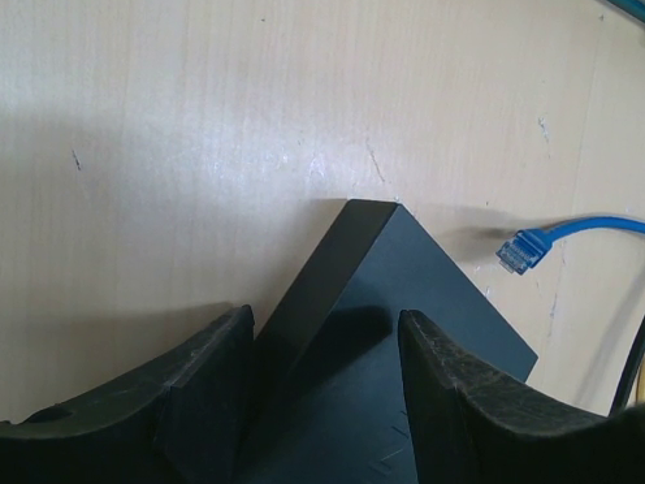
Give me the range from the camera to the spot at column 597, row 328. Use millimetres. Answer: roughly 267 mm
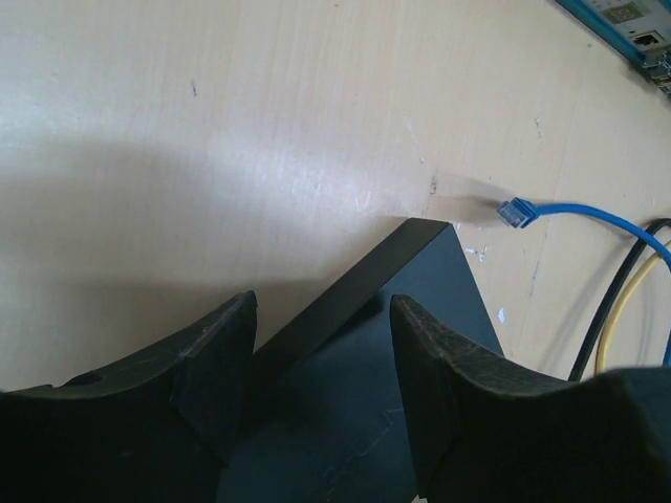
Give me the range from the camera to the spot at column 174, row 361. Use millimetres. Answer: roughly 85 mm
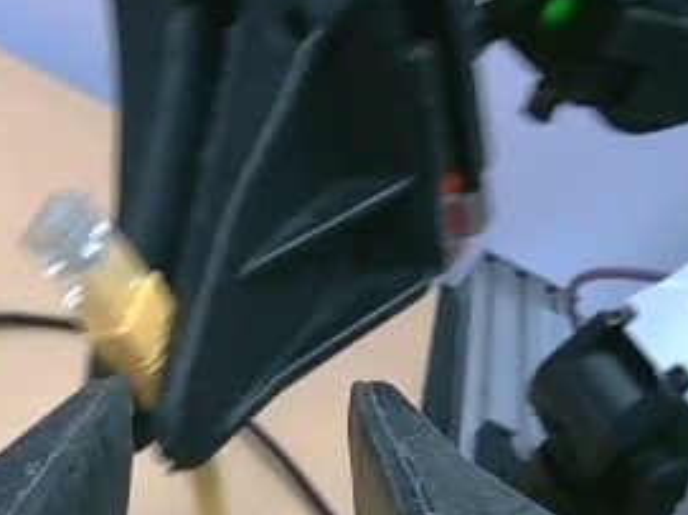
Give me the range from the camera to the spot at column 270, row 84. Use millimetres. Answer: roughly 180 mm
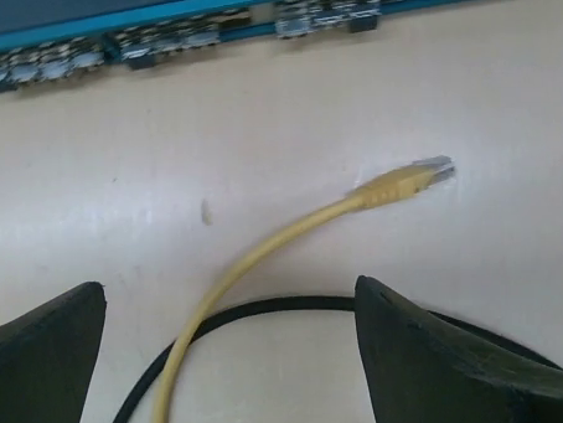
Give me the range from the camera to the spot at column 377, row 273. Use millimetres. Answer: roughly 225 mm
